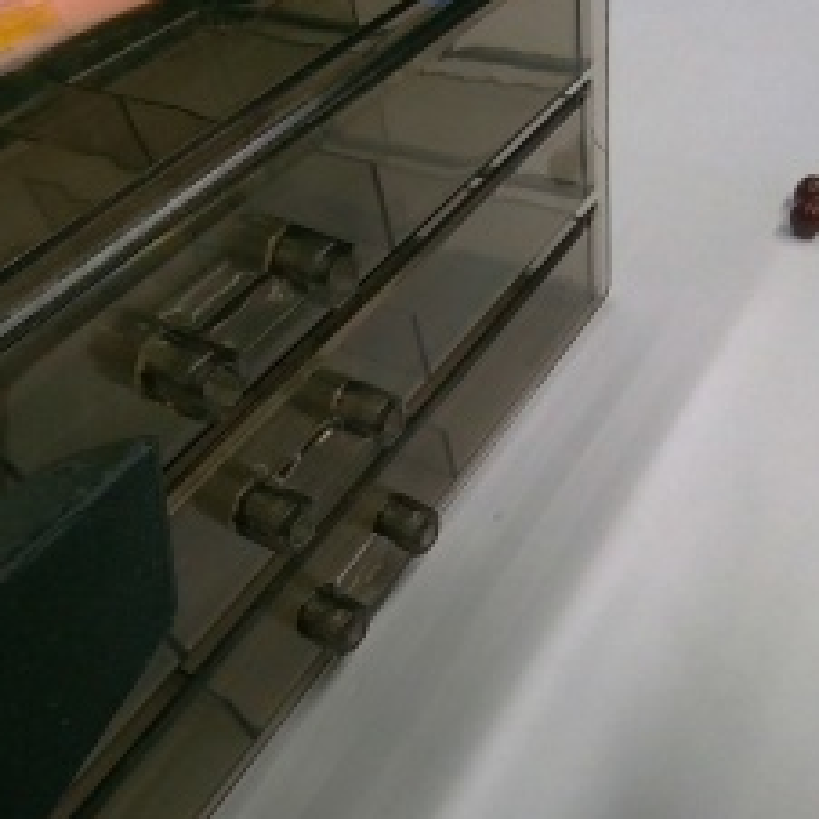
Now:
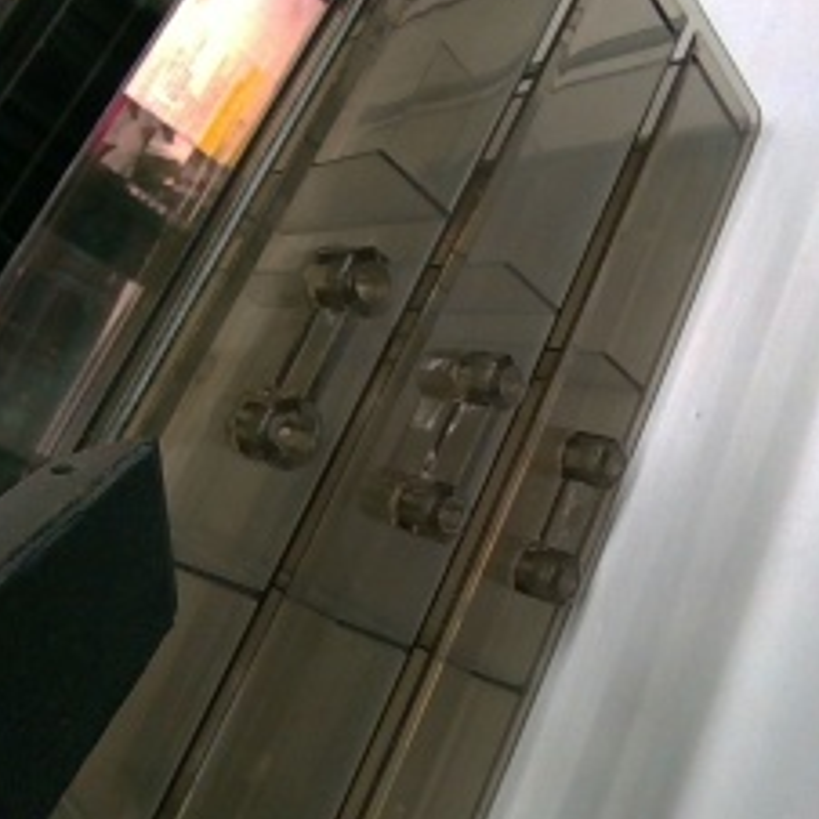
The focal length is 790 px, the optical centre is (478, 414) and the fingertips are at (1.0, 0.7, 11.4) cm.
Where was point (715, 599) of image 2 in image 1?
[479, 685]
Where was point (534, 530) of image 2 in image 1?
[332, 575]
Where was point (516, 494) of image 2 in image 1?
[333, 536]
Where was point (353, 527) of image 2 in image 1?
[186, 520]
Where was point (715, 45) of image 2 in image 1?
[604, 218]
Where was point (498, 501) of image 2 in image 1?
[321, 536]
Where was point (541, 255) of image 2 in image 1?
[435, 324]
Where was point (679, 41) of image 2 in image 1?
[584, 202]
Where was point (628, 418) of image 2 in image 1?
[436, 499]
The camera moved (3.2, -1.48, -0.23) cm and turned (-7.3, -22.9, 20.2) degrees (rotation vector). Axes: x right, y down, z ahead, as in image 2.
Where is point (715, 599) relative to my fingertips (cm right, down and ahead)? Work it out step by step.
In image 1: (479, 685)
Lens distortion: small
With the camera's turn undone = (479, 685) rotated by (7.3, 22.9, -20.2) degrees = (887, 524)
Disparity in x = 887 - 715 = 172 px
Pixels from centre = 887 - 478 = 409 px
Depth = (focal length × move right - pixels from centre × move ahead) / disparity = (790 × 3.2 - 409 × (-0.23)) / 172 = (2528 - (-94.07)) / 172 = 2622.07 / 172 = 15.2 cm
Right of the camera = (x - centre x) × depth / focal length = (715 - 478) × 15.2 / 790 = 4.6 cm
Down from the camera = (y - centre y) × depth / focal length = (599 - 414) × 15.2 / 790 = 3.6 cm
Offset = (right, down, depth) - fingertips = (4.6, 3.6, 15.2) - (1.0, 0.7, 11.4) = (3.6, 2.9, 3.8) cm
Is that point where the fingertips would close? no
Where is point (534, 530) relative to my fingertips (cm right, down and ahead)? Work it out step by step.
In image 1: (332, 575)
Lens distortion: small
With the camera's turn undone = (332, 575) rotated by (7.3, 22.9, -20.2) degrees = (693, 459)
Disparity in x = 693 - 534 = 159 px
Pixels from centre = 693 - 478 = 215 px
Depth = (focal length × move right - pixels from centre × move ahead) / disparity = (790 × 3.2 - 215 × (-0.23)) / 159 = (2528 - (-49.45)) / 159 = 2577.45 / 159 = 16.2 cm
Right of the camera = (x - centre x) × depth / focal length = (534 - 478) × 16.2 / 790 = 1.1 cm
Down from the camera = (y - centre y) × depth / focal length = (530 - 414) × 16.2 / 790 = 2.4 cm
Offset = (right, down, depth) - fingertips = (1.1, 2.4, 16.2) - (1.0, 0.7, 11.4) = (0.1, 1.7, 4.8) cm
Is that point where the fingertips would close? no
